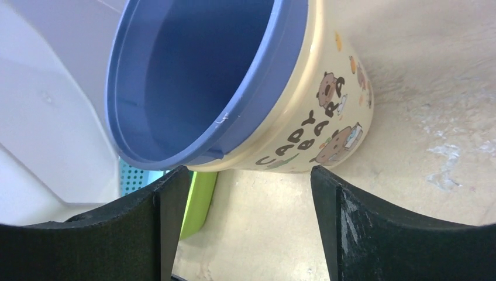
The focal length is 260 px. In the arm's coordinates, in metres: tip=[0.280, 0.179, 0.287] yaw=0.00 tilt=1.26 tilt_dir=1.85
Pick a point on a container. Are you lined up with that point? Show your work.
Container: at (240, 88)
Where the gripper would land if it went straight down: (380, 194)
Offset right in the picture ≈ 0.002 m
Offset up in the picture ≈ 0.048 m
Picture right, in the arm's axes = (cos(yaw), sin(yaw)) = (cos(0.00), sin(0.00)) = (1.000, 0.000)
Picture up, in the arm's axes = (-sin(yaw), cos(yaw)) = (0.000, 1.000)
Move = offset right * picture right + offset up * picture up = 0.002 * (1.000, 0.000) + 0.048 * (0.000, 1.000) = (0.002, 0.048) m
Target = tip + move = (0.280, 0.179) + (0.002, 0.048) = (0.282, 0.227) m
Length of the move = sqrt(0.002^2 + 0.048^2) = 0.048 m
Lined up (within 0.02 m)? 0.048 >= 0.02, so no
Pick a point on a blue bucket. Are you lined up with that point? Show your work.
Blue bucket: at (203, 55)
Where the gripper would land if it went straight down: (380, 194)
Offset right in the picture ≈ -0.159 m
Offset up in the picture ≈ 0.190 m
Picture right, in the arm's axes = (cos(yaw), sin(yaw)) = (cos(0.00), sin(0.00)) = (1.000, 0.000)
Picture up, in the arm's axes = (-sin(yaw), cos(yaw)) = (0.000, 1.000)
Move = offset right * picture right + offset up * picture up = -0.159 * (1.000, 0.000) + 0.190 * (0.000, 1.000) = (-0.159, 0.190) m
Target = tip + move = (0.280, 0.179) + (-0.159, 0.190) = (0.121, 0.369) m
Length of the move = sqrt((-0.159)^2 + 0.190^2) = 0.248 m
Lined up (within 0.02 m)? 0.248 >= 0.02, so no
